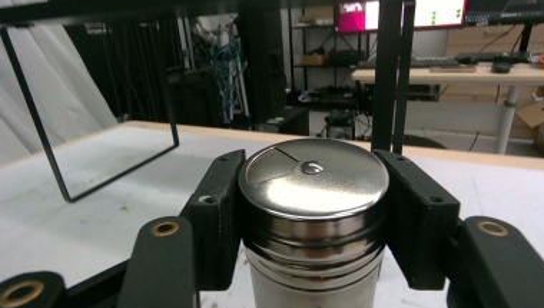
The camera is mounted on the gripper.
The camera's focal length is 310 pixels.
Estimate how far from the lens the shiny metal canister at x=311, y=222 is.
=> 7.1 cm
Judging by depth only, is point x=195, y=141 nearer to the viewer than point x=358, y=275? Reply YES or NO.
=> NO
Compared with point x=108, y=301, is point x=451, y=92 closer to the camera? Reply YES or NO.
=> NO
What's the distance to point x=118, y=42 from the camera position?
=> 139.9 cm
